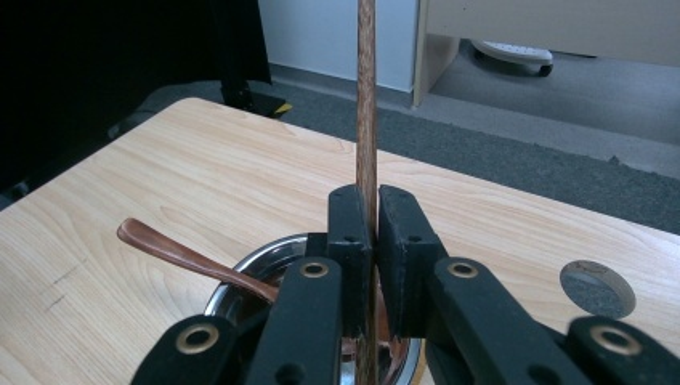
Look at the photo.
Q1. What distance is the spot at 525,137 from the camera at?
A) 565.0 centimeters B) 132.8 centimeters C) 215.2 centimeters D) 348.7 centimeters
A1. B) 132.8 centimeters

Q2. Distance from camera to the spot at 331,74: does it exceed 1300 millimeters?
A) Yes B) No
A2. A) Yes

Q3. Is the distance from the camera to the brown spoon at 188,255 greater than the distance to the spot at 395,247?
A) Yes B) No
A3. A) Yes

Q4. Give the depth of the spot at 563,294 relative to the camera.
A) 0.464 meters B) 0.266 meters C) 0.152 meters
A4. B) 0.266 meters

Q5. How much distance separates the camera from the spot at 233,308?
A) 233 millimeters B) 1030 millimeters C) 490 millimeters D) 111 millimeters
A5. A) 233 millimeters

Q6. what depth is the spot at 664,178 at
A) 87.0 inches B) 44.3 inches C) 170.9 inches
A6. B) 44.3 inches

